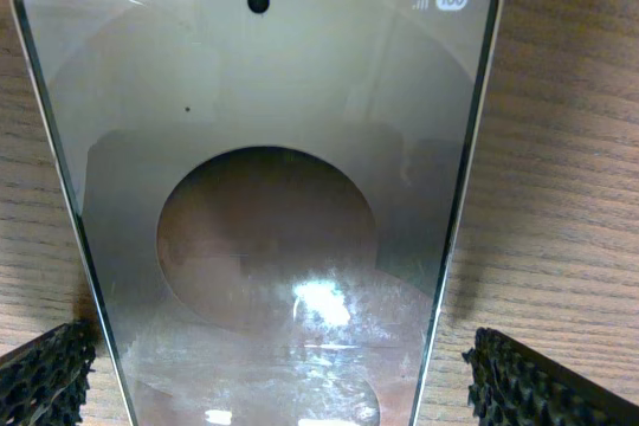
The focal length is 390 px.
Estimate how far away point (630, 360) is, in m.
0.115
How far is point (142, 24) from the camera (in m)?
0.067
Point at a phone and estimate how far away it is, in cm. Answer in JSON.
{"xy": [260, 122], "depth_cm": 7.5}
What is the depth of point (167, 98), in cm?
7.3
